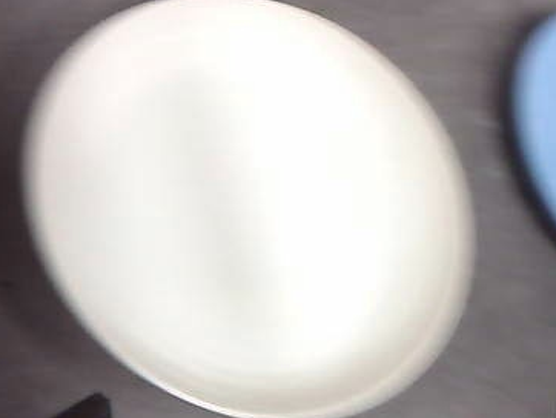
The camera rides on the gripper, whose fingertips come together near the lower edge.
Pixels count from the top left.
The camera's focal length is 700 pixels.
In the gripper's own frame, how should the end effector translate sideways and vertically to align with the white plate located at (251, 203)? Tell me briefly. The gripper should go 4.3 centimetres left and 3.0 centimetres down.
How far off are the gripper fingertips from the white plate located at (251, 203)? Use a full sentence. Measured at the fingertips, my distance to the white plate located at (251, 203) is 22.4 centimetres.
